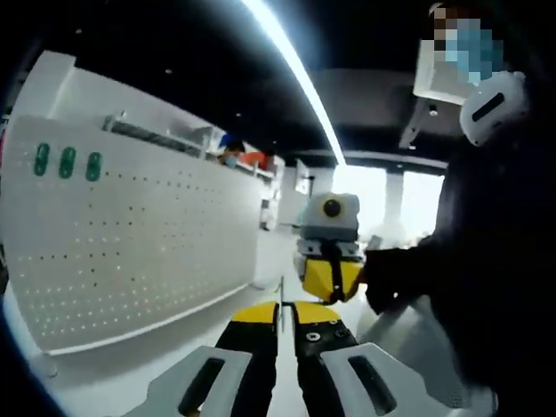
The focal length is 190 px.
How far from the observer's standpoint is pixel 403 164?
448.6 cm

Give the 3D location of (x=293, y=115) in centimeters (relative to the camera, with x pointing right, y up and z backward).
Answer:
(28.3, 180.3, -333.5)

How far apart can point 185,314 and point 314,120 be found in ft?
12.52

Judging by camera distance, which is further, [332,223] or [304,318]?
[332,223]

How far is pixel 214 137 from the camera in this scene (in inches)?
116.70

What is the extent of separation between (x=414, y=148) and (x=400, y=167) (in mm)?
894

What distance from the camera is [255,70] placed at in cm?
211.1

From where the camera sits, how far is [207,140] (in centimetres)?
262.3

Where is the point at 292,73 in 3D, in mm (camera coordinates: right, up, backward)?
(187, 1886, -2146)

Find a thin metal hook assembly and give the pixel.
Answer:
[282, 302]

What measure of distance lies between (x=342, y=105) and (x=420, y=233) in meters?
3.99

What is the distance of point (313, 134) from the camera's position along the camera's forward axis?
13.550ft

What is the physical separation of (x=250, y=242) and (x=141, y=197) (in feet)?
1.32

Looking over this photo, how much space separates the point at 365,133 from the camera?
12.440ft

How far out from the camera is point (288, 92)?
2.60 metres

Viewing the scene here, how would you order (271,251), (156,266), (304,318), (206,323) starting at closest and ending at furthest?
(304,318) < (156,266) < (206,323) < (271,251)

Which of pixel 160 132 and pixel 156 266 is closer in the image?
pixel 156 266

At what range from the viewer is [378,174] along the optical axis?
4.83m
